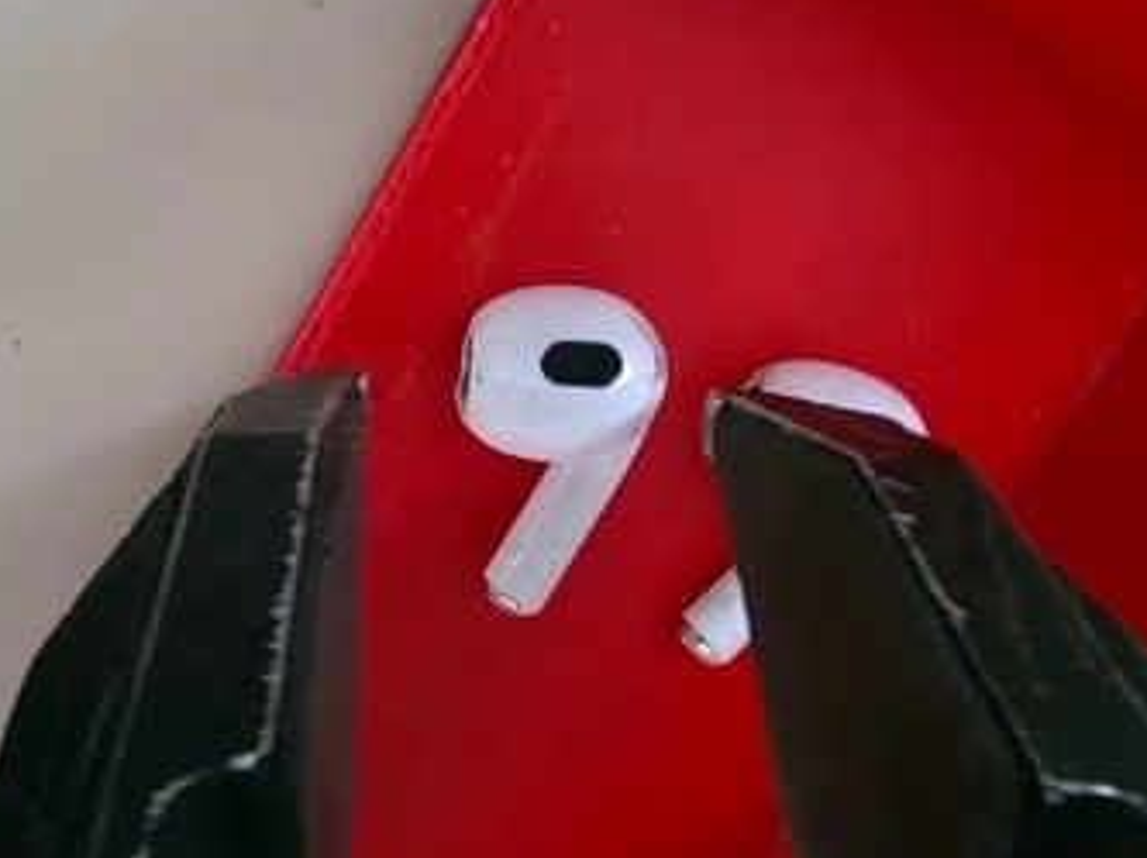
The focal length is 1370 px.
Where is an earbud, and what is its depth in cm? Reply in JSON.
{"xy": [566, 370], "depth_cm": 11.3}
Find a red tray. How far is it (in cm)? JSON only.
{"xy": [824, 77], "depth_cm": 11.7}
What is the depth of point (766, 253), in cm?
12.1
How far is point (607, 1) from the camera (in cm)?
11.3
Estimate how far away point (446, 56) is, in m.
0.11
